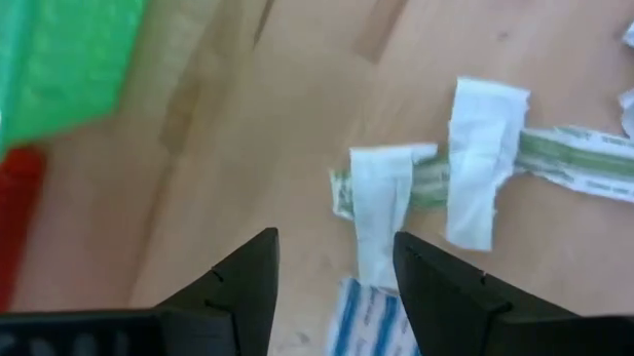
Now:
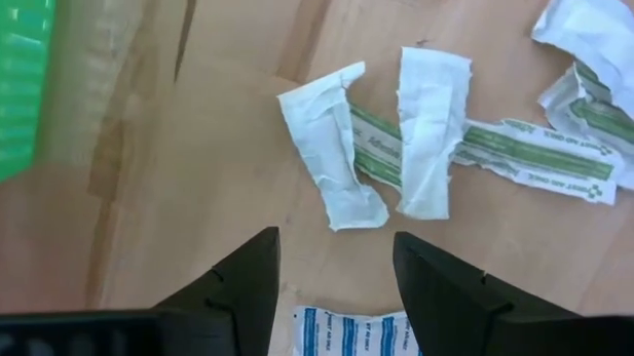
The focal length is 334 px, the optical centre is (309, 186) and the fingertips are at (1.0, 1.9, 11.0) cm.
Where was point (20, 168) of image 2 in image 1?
[101, 110]
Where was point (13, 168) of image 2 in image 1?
[96, 107]
